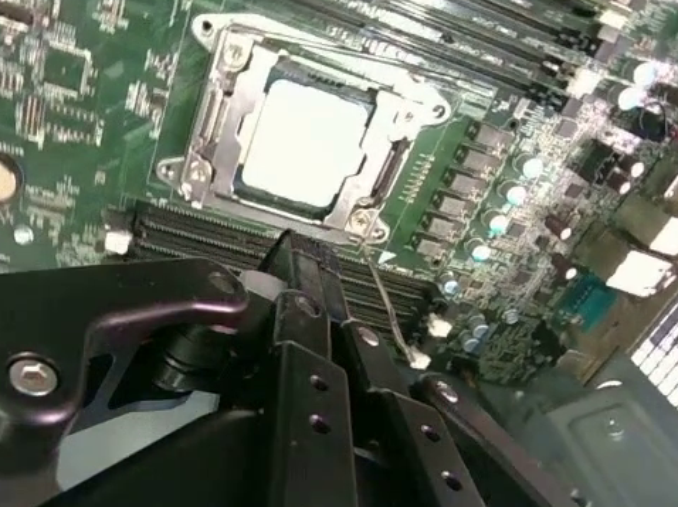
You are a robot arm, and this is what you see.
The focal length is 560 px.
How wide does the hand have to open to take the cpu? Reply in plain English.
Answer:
The cpu is approximately 4.5 centimeters in width.
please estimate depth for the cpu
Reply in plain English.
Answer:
Seen from the camera, the cpu lies at a depth of 21.8 centimeters.
